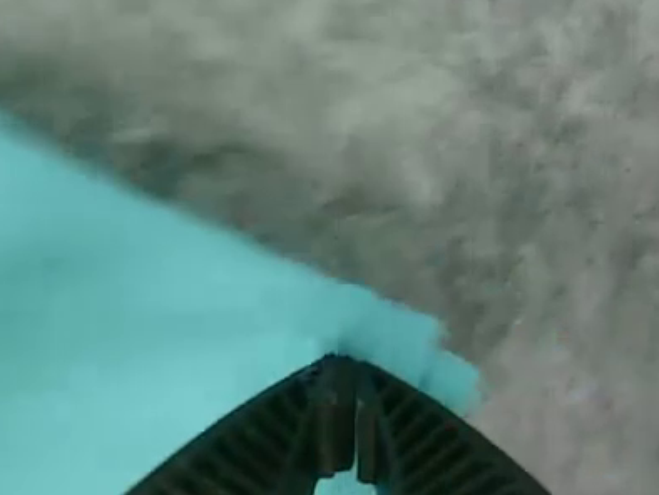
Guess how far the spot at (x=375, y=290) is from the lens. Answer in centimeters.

Its depth is about 15.0 centimetres.

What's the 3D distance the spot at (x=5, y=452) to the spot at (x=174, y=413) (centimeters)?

I'd say 3.3 centimetres.

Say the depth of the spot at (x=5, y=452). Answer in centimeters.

15.2 centimetres.

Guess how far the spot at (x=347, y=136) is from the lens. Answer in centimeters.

The camera is 14.3 centimetres from the spot at (x=347, y=136).

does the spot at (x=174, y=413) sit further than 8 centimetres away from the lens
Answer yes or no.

yes

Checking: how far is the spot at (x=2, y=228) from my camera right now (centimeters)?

It's roughly 14.1 centimetres from the lens.

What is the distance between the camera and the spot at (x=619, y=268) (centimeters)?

It's roughly 14.7 centimetres from the lens.

